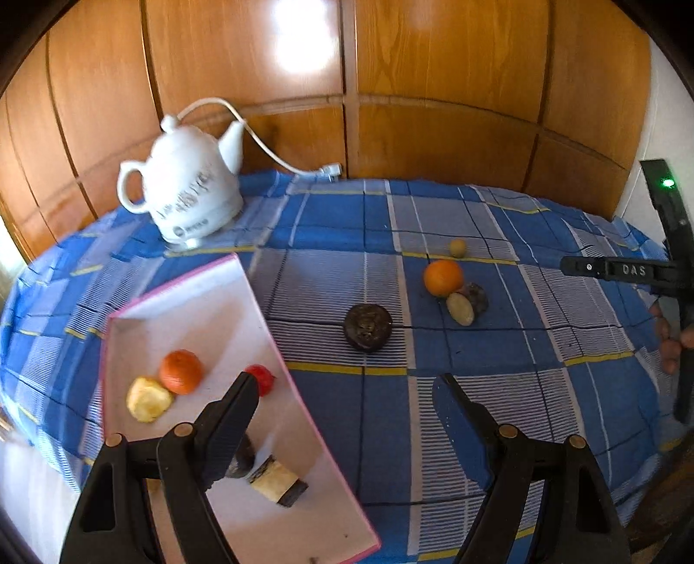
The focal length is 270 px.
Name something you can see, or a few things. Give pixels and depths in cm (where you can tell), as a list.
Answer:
- dark round fruit [368,326]: 22.1 cm
- white kettle [191,191]: 29.0 cm
- pink-edged tray [208,304]: 26.4 cm
- red fruit [261,378]
- small orange fruit [181,371]: 18.1 cm
- wooden panelling [434,87]: 32.7 cm

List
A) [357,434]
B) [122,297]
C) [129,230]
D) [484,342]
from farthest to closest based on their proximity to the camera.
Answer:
[129,230] > [122,297] > [484,342] > [357,434]

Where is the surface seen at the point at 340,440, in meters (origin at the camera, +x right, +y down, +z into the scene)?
(-0.003, 0.102, 0.179)

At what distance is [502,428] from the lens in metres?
0.070

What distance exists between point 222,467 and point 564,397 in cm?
28.2

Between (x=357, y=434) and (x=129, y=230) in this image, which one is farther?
(x=129, y=230)

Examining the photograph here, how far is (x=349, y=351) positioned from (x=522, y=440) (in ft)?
0.575

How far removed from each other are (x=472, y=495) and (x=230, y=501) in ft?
0.587

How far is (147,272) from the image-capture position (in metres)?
0.317

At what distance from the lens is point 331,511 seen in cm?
14.1

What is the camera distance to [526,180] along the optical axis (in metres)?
0.439

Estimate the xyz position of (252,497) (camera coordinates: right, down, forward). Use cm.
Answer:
(-6.7, 14.0, 14.6)

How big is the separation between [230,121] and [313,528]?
1.926ft

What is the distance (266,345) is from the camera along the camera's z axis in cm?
23.1

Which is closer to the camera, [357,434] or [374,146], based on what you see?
[357,434]

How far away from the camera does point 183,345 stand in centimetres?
23.2

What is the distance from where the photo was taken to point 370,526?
0.113 meters

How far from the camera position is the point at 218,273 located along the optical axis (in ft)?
0.894
